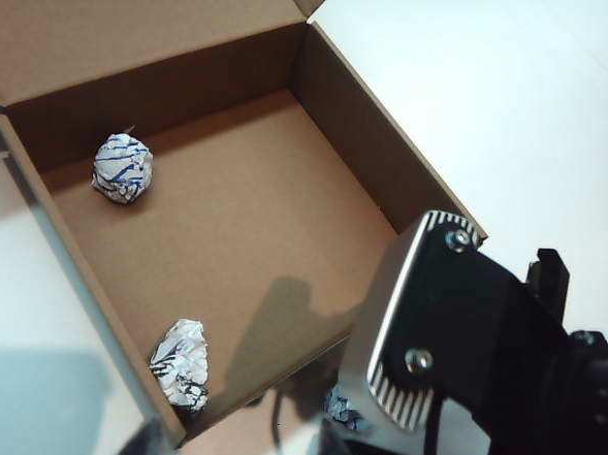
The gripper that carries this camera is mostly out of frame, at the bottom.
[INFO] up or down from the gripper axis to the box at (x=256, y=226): down
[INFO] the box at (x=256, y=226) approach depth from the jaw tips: 215 millimeters
